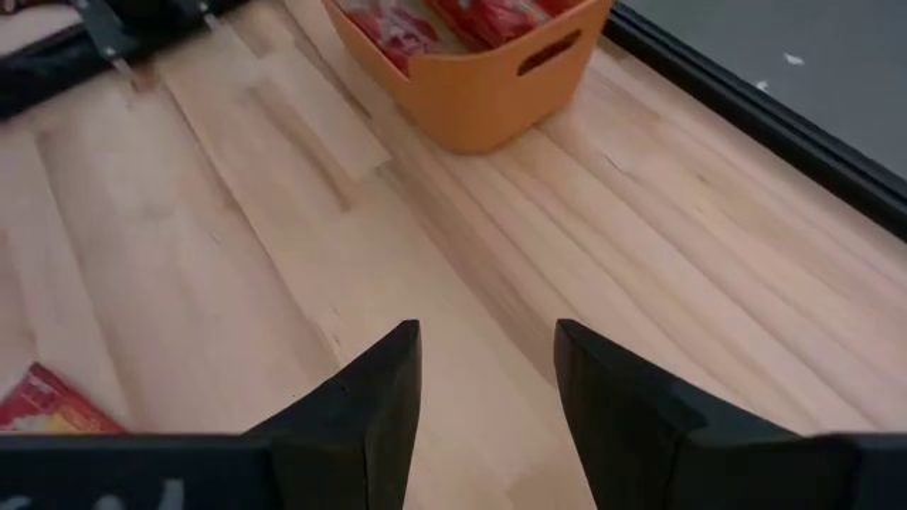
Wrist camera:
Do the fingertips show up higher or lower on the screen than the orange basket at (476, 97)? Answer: The fingertips are lower in the picture.
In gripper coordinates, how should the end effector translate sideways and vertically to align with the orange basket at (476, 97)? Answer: The alignment correction needed for the orange basket at (476, 97) in the gripper's own frame is 8 mm right and 48 mm up.
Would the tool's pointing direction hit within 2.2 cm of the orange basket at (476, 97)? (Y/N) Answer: N
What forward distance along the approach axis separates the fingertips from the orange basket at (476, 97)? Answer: In the pointing direction, the distance still to close between the jaws and the orange basket at (476, 97) is 254 mm.
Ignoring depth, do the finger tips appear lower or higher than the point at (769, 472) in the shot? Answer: In the shot, the finger tips appear higher than the point at (769, 472).
